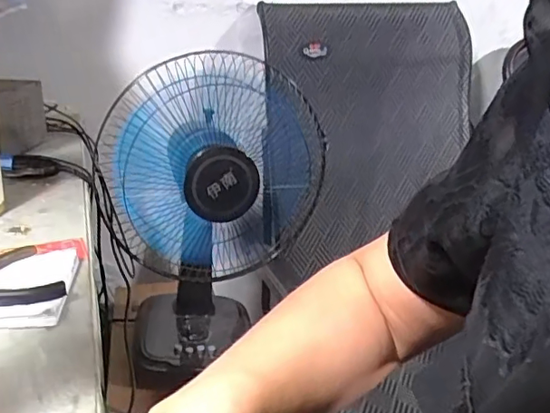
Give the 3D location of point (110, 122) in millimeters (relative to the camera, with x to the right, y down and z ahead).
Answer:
(-226, -116, 721)

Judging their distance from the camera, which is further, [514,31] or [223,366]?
[514,31]

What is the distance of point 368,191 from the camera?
1.192 meters

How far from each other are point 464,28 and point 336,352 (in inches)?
43.50

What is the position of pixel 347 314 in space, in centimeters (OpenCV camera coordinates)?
(4.6, 7.0, 35.7)

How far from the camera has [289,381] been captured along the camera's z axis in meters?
0.306

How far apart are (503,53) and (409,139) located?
1.550 ft

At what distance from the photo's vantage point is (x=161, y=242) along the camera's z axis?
0.798 meters

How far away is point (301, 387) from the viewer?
31.3 centimetres

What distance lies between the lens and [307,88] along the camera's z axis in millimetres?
1131

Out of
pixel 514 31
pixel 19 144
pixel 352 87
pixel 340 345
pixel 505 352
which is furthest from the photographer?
pixel 514 31

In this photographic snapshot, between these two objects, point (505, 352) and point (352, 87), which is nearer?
point (505, 352)

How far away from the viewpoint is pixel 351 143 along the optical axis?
115.9cm

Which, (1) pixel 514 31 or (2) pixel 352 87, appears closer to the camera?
(2) pixel 352 87

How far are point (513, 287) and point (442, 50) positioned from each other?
3.686 feet

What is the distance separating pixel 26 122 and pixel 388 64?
769 millimetres

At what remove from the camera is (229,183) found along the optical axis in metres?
0.711

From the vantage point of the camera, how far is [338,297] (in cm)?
36.2

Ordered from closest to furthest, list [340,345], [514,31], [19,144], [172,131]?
[340,345] → [172,131] → [19,144] → [514,31]

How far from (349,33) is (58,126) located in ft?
2.160

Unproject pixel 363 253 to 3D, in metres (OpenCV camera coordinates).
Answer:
(0.063, 0.034, 0.399)

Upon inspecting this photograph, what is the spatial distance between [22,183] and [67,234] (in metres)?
0.177

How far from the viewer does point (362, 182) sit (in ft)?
3.878
